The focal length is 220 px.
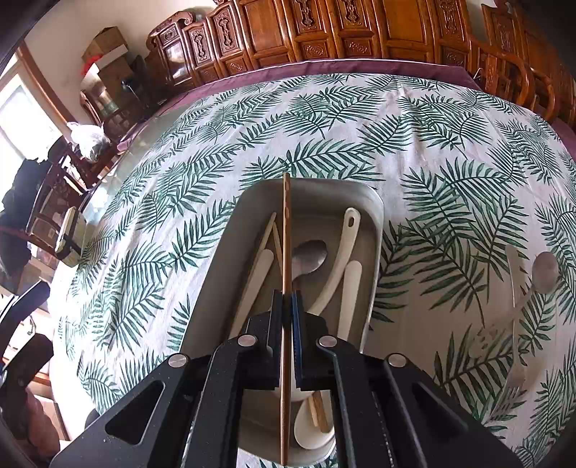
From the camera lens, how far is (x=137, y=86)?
1026 mm

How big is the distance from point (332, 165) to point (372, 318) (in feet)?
0.60

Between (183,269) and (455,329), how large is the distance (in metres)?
0.29

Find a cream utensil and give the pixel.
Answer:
(515, 288)

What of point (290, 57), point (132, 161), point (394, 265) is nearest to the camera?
point (394, 265)

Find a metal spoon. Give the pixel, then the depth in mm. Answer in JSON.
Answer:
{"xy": [310, 256], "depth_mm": 204}

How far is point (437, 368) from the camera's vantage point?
0.413 ft

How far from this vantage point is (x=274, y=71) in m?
0.83

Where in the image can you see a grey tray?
(374, 223)

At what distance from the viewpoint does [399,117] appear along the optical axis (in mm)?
274

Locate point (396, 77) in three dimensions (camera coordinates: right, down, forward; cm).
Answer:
(24.7, -37.2, 34.8)

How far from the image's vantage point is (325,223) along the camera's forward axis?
8.35 inches

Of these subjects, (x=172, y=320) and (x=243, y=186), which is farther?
(x=243, y=186)

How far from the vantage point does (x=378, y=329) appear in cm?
15.9

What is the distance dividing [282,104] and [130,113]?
1.52 m

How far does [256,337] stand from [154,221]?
313mm

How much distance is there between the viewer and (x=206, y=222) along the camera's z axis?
26.9 cm

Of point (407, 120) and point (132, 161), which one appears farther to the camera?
point (132, 161)

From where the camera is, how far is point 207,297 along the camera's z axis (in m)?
0.16

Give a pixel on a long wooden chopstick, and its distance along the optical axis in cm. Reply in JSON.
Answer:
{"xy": [286, 216], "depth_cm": 15.2}

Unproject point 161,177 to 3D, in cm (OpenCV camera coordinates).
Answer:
(-24.1, -12.6, 36.6)
